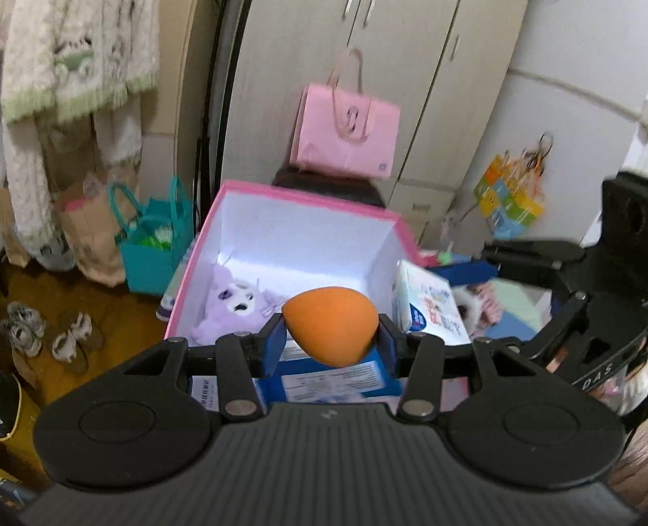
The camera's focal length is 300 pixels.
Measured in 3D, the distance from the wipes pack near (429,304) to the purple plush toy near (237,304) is seventeen centimetres.
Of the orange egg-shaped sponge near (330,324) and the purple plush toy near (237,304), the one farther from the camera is the purple plush toy.
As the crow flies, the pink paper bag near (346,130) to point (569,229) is seventy-eight centimetres.
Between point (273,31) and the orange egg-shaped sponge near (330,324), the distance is ninety centimetres.
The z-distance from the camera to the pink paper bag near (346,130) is eighty-seven centimetres.
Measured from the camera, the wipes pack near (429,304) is sixteen centimetres away.
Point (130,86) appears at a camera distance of sixty-four centimetres.
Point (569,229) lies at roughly seventy-three centimetres from the camera.
